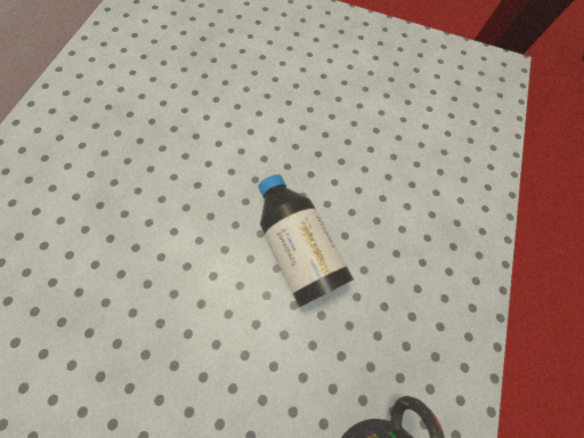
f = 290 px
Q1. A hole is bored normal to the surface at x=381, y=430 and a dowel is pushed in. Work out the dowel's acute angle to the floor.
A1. 0 degrees.

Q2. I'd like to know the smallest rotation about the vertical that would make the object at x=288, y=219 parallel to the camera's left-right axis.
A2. 64 degrees.

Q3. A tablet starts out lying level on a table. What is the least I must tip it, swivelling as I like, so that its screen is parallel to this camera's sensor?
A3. 19 degrees.

